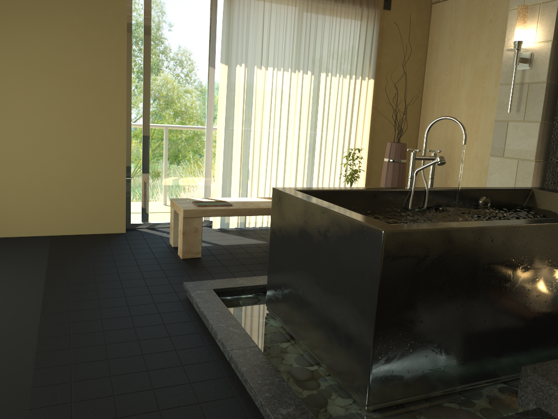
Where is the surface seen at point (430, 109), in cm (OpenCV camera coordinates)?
(171, -105, 548)

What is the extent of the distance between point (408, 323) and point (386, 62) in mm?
4040

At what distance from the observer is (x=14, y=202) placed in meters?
4.13

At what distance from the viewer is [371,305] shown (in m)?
1.84

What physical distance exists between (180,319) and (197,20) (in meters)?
3.08

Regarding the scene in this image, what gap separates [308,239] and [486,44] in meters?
3.51

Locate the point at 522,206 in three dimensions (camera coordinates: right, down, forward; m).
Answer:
(1.68, 0.03, 3.34)

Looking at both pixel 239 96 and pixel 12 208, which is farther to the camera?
pixel 239 96

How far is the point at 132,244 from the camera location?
415 centimetres

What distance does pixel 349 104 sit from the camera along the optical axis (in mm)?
5182

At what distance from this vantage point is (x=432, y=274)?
1894 mm

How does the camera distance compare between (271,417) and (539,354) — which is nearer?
(271,417)

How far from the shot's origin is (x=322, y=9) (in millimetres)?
4886

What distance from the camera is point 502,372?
216cm

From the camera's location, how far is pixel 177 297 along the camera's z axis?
119 inches

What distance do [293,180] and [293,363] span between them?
301 centimetres

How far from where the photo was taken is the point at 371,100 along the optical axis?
17.4 feet

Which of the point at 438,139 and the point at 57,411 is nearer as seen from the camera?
the point at 57,411

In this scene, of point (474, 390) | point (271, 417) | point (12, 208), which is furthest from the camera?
point (12, 208)

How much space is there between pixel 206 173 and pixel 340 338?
10.3 ft

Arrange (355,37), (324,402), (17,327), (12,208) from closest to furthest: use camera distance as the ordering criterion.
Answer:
(324,402) < (17,327) < (12,208) < (355,37)

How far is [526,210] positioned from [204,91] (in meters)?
3.06

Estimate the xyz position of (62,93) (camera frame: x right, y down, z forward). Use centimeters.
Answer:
(-185, -93, 412)
